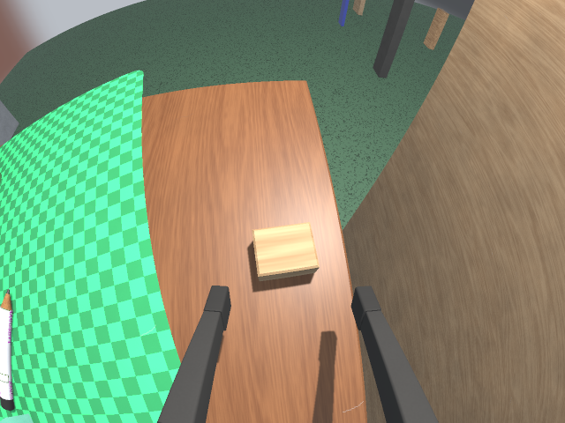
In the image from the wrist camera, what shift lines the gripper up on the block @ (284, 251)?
Left 0.3cm, up 0.1cm
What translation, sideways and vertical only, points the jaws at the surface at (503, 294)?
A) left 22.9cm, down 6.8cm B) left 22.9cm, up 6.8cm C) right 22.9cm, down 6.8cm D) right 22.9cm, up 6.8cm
C) right 22.9cm, down 6.8cm
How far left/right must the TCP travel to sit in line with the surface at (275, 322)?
Left 0.9cm
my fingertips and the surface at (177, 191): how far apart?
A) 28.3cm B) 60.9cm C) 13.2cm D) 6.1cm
C) 13.2cm
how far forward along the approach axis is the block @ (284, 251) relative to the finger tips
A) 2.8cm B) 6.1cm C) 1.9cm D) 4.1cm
D) 4.1cm
